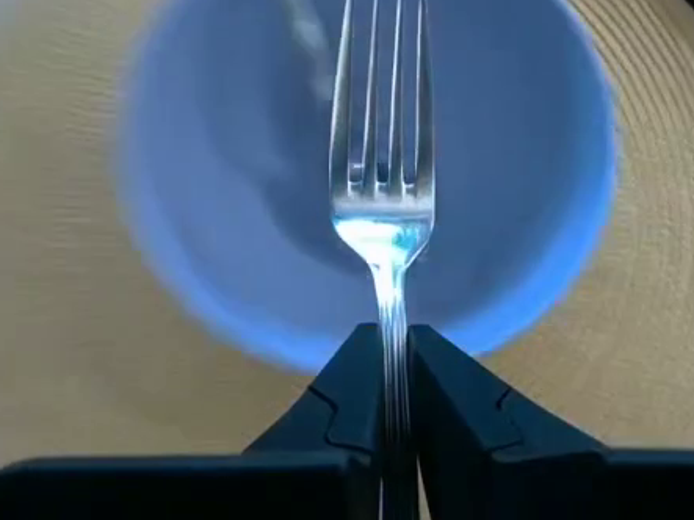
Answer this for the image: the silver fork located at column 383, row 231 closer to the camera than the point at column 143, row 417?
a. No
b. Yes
b.
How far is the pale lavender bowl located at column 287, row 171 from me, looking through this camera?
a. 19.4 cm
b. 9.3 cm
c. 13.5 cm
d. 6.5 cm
a.
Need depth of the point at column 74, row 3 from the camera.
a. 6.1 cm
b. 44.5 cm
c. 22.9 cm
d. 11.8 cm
c.
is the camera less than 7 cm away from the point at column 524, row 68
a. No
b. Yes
a.
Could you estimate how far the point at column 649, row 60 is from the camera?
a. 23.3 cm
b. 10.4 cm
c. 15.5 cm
a.
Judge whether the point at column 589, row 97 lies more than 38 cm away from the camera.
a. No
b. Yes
a.
